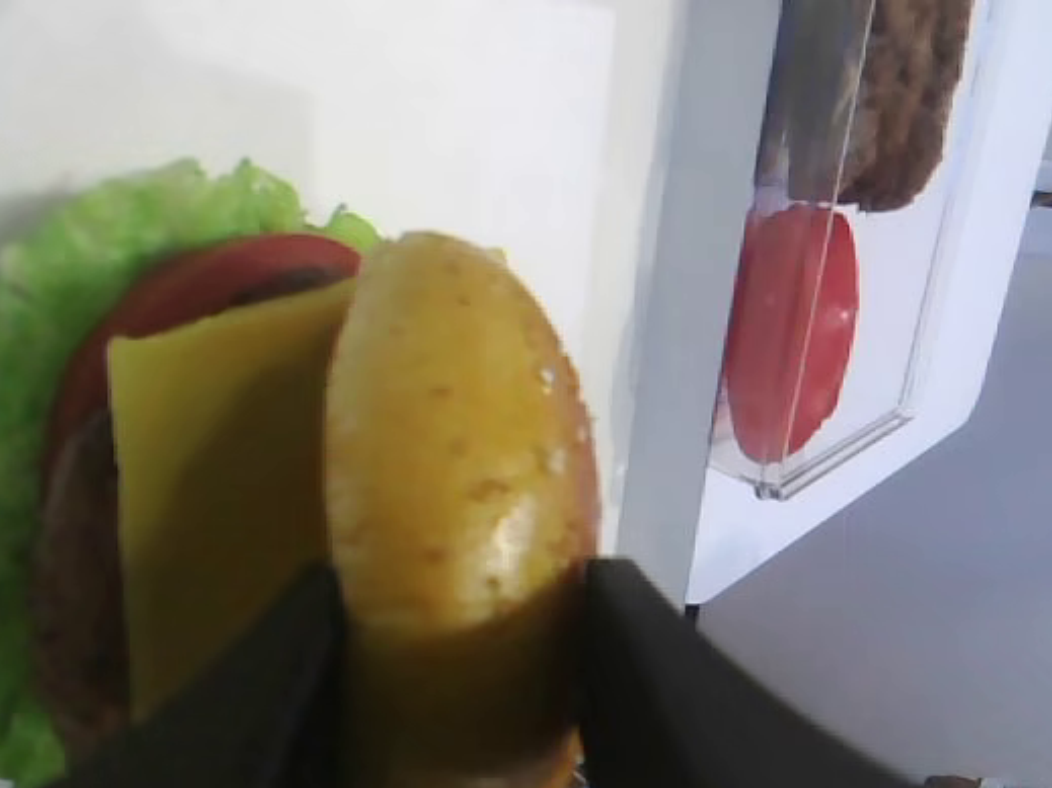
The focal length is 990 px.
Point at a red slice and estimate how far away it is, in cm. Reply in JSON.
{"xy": [793, 319], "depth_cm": 29.4}
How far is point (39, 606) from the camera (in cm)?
13.8
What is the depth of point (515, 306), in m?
0.117
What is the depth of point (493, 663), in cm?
10.1
